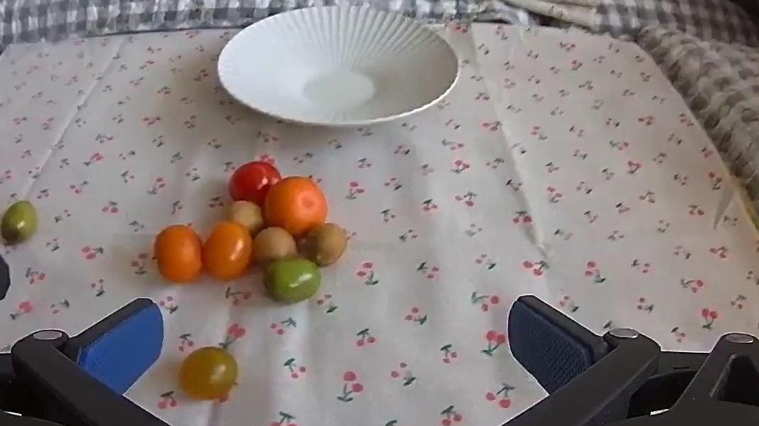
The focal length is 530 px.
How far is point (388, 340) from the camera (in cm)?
29.7
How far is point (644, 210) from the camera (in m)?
0.364
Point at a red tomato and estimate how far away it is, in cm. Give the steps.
Pixel: (250, 181)
Endpoints: (240, 200), (266, 162)
Size in pixels = √((266 - 240)² + (200 - 162)²) = 46 px
Physical size ≈ 3.2 cm
Depth = focal length · physical size / size in pixels = 530 · 3.2 / 46 = 36.9 cm
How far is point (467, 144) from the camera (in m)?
0.436
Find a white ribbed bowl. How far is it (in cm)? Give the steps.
Pixel: (310, 66)
Endpoints: (218, 66), (458, 66)
Size in pixels = 458 - 218 = 240 px
Physical size ≈ 21.4 cm
Depth = focal length · physical size / size in pixels = 530 · 21.4 / 240 = 47.3 cm
